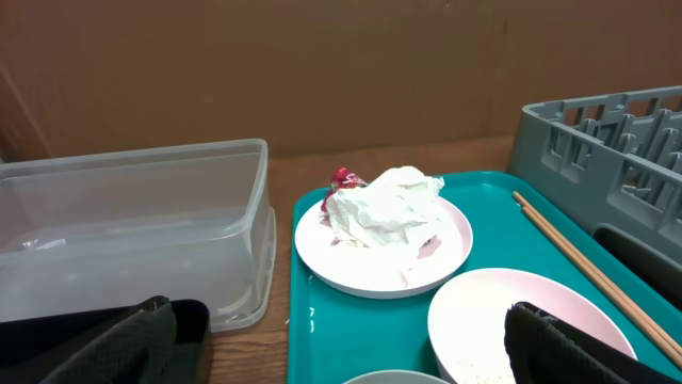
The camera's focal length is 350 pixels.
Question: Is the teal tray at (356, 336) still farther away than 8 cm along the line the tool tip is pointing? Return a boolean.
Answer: true

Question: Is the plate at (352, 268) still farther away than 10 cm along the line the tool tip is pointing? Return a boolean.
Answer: true

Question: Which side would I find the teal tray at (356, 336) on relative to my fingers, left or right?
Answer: right

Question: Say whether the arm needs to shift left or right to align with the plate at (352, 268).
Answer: right

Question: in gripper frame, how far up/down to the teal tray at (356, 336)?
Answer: down 15.3 cm

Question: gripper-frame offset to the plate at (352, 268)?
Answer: right 1.0 cm / down 14.7 cm / forward 20.6 cm

